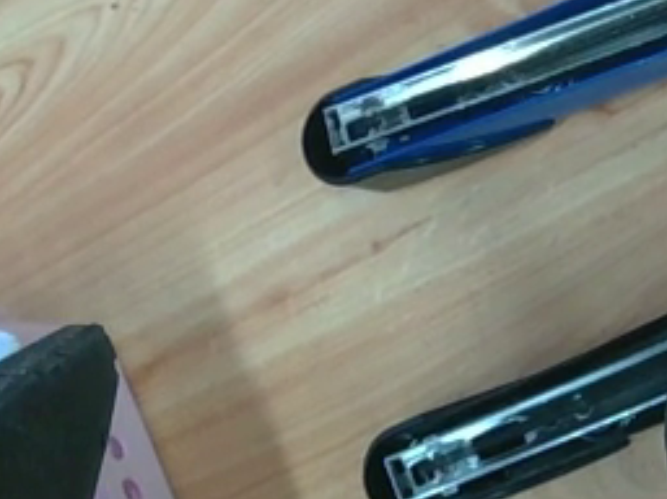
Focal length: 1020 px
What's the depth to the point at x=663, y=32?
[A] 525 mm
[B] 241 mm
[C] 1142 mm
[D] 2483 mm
B
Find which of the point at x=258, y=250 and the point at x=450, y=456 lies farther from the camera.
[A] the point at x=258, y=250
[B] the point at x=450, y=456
A
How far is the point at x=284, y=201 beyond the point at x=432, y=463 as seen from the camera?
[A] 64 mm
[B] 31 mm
A
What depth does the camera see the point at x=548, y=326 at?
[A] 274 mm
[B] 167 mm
A
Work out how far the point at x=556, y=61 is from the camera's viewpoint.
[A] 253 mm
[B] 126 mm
A
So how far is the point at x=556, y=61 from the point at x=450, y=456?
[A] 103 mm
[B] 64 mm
A
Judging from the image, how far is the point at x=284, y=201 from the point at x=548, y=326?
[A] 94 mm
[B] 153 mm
A
